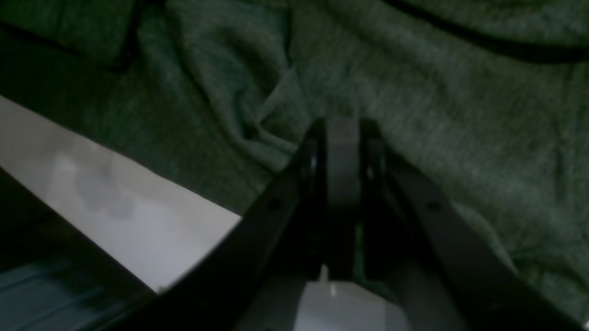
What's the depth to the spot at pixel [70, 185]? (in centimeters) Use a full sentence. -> The z-distance from the camera to the spot at pixel [70, 185] is 21.2 cm.
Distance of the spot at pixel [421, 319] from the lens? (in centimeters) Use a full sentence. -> Relative to the camera, the spot at pixel [421, 319] sits at a depth of 7.2 cm.
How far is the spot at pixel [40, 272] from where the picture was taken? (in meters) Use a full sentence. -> The depth of the spot at pixel [40, 272] is 0.275 m.
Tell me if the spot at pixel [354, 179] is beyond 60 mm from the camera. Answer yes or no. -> Yes
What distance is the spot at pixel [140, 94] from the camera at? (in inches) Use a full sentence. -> From where the picture was taken, the spot at pixel [140, 94] is about 7.1 in away.
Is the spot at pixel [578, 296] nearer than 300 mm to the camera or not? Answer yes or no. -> Yes
